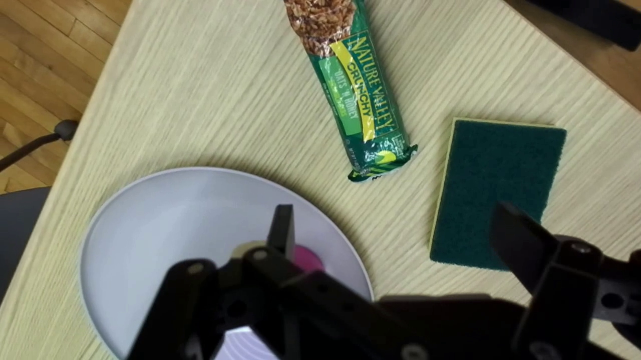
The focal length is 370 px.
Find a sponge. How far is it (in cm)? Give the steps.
Position in the image: (496, 180)
Endpoints: (442, 184), (547, 204)
Size in pixels = sqrt((547 - 442)^2 + (204 - 184)^2) = 107 px
Actual size: about 7.2 cm
Distance = focal length * actual size / size in pixels = 370 * 7.2 / 107 = 24.9 cm
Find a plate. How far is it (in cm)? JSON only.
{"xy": [166, 215], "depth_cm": 30.9}
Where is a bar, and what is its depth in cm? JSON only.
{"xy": [357, 95], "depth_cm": 23.7}
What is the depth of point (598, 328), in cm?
30.0
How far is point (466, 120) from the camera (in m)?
0.25
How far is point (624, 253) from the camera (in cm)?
27.9
